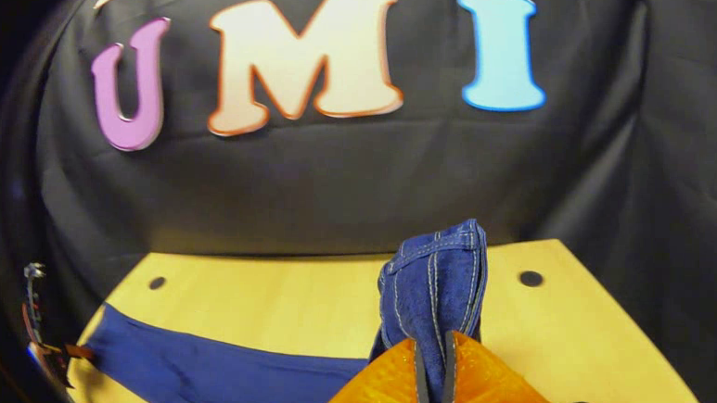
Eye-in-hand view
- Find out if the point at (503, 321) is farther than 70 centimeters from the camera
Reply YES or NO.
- NO
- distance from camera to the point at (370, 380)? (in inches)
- approx. 3.5 inches
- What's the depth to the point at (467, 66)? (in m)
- approx. 0.393 meters
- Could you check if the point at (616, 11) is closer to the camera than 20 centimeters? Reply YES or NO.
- NO
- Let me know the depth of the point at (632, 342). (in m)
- approx. 0.252 meters
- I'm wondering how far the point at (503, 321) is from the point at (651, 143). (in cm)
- approx. 57.5 centimeters
